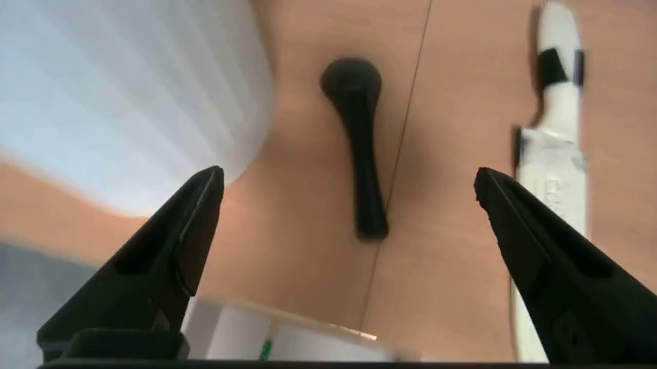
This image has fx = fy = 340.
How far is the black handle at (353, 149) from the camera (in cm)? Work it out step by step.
Real size: about 13.1 cm
Opposite edges: (349, 57), (358, 236)
Apparent size = sqrt((358 - 349)^2 + (236 - 57)^2) = 179 px
Depth = focal length * real size / apparent size = 340 * 13.1 / 179 = 24.9 cm
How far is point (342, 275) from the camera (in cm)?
21.0
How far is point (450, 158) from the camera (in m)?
0.231
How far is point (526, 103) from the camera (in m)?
0.246
